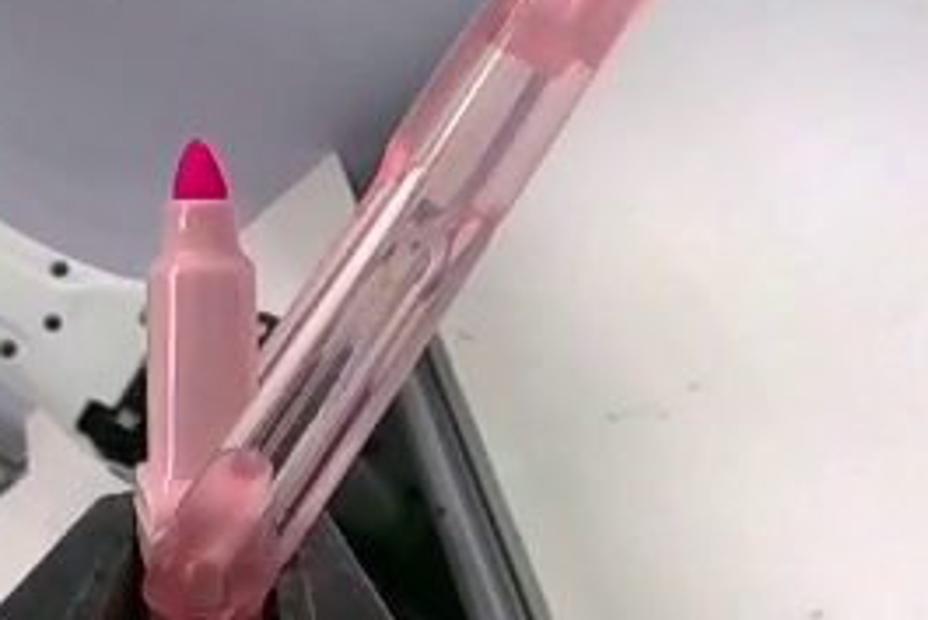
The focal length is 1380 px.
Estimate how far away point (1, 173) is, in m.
0.789
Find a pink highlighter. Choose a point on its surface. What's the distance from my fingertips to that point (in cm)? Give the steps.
Where the fingertips would meet: at (211, 535), depth: about 14.9 cm
Pink highlighter: at (464, 155), depth: about 12.4 cm
Forward = object depth - fingertip depth = 12.4 - 14.9 = -2.5 cm
Right of the fingertips: about 2.4 cm
Down from the fingertips: about -3.7 cm
Straight-line distance = sqrt(forward^2 + right^2 + down^2) = sqrt((-2.5)^2 + 2.4^2 + (-3.7)^2) = 5.1 cm
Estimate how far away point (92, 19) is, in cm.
74.4
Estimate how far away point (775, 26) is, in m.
0.612
